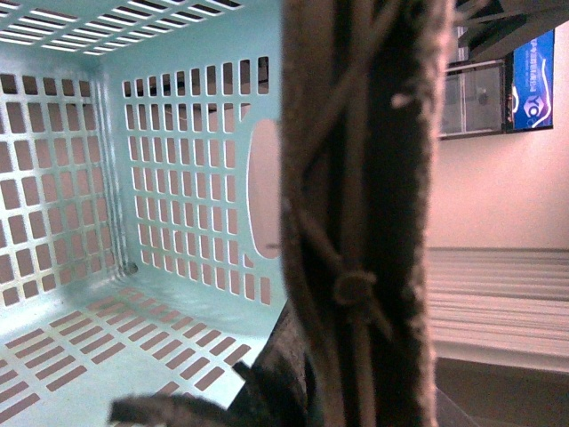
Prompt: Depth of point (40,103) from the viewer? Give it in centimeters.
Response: Point (40,103) sits about 27.0cm away.

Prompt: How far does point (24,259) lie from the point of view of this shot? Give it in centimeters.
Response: I'd say 27.8cm.

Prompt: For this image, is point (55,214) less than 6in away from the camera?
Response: No.

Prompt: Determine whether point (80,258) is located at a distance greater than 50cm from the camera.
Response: No.

